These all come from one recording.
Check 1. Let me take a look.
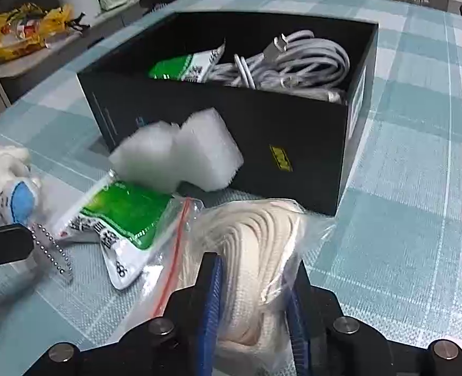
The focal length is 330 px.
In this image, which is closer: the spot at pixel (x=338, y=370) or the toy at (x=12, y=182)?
The spot at pixel (x=338, y=370)
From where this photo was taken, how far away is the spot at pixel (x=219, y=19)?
248 millimetres
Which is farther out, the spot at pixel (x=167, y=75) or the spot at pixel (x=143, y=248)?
The spot at pixel (x=167, y=75)
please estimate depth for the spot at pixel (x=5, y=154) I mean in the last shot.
172 millimetres
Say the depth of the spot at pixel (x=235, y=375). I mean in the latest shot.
129 millimetres
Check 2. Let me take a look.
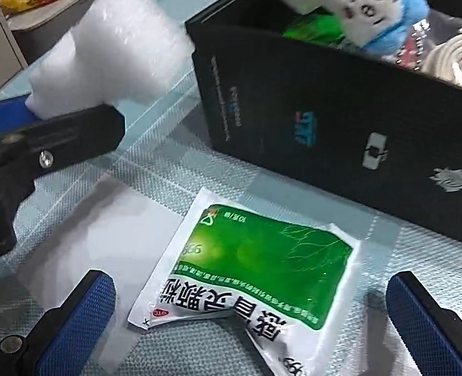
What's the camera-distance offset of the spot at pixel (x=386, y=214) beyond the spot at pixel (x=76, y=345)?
58 millimetres
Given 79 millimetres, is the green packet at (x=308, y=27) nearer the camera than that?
No
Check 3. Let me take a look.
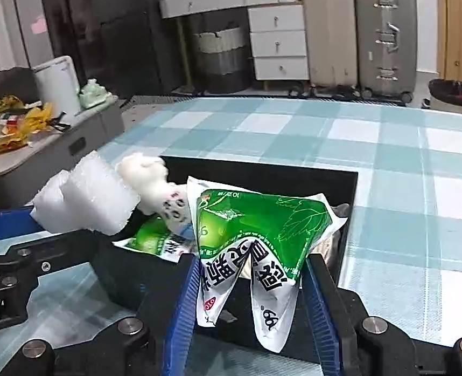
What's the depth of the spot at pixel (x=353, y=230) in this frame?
289 millimetres
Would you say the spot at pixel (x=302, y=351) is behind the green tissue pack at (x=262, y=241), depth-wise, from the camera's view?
Yes
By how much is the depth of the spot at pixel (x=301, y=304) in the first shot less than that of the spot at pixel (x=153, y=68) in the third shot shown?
2183 millimetres
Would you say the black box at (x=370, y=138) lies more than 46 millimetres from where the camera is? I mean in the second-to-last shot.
Yes
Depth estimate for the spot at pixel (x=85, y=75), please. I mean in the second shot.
102 millimetres
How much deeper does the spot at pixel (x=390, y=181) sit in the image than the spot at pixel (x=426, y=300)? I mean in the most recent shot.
137 millimetres
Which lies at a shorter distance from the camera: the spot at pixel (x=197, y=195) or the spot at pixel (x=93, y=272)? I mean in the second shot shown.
The spot at pixel (x=93, y=272)
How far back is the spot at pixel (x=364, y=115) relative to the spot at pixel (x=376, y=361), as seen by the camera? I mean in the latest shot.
449 millimetres
